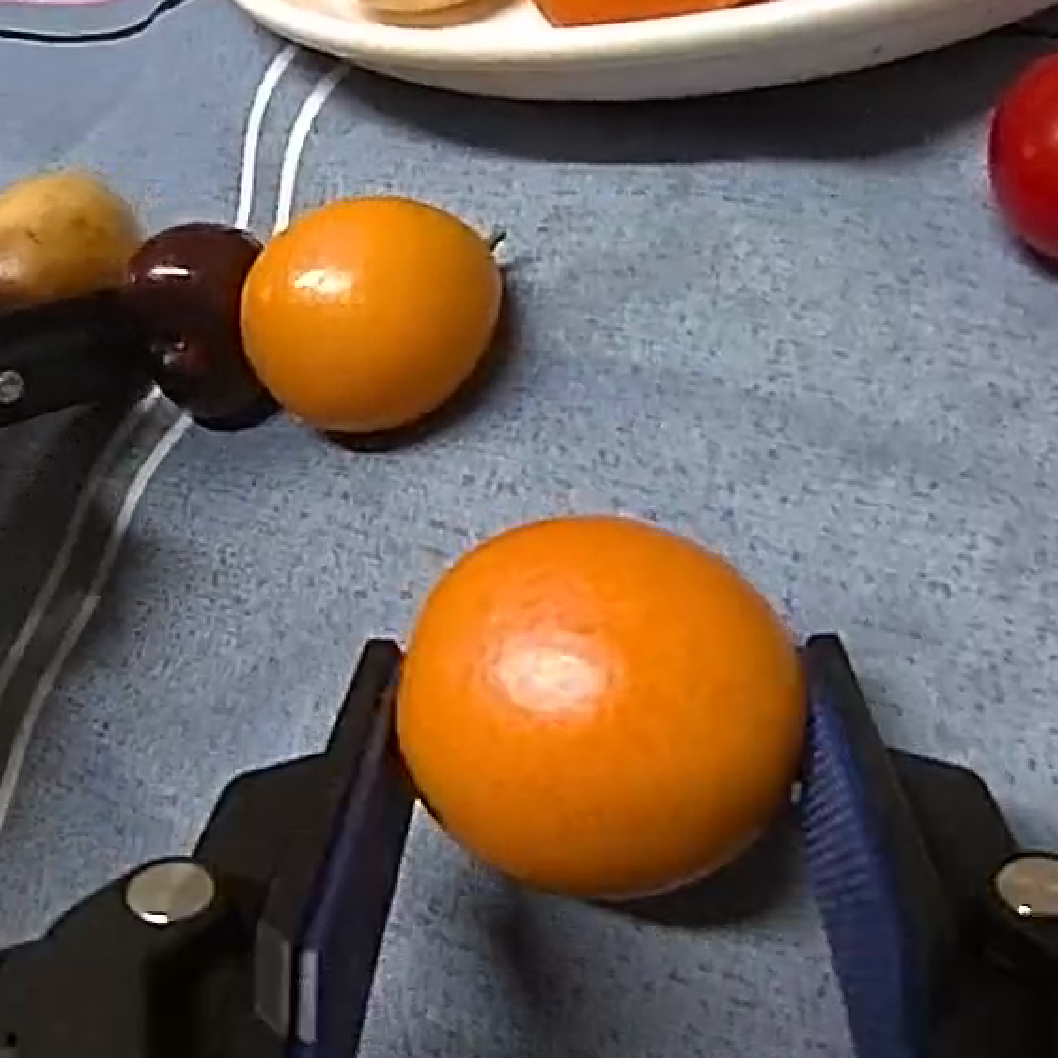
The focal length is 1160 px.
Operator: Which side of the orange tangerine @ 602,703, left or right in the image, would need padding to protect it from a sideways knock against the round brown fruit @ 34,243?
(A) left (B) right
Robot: A
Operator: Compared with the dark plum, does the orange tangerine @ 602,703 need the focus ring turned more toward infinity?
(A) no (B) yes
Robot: A
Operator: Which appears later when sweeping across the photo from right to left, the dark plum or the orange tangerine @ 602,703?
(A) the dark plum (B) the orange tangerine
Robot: A
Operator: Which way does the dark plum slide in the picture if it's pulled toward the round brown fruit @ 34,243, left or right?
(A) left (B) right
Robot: A
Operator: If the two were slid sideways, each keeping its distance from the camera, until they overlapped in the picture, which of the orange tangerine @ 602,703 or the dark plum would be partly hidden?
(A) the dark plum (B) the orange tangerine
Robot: A
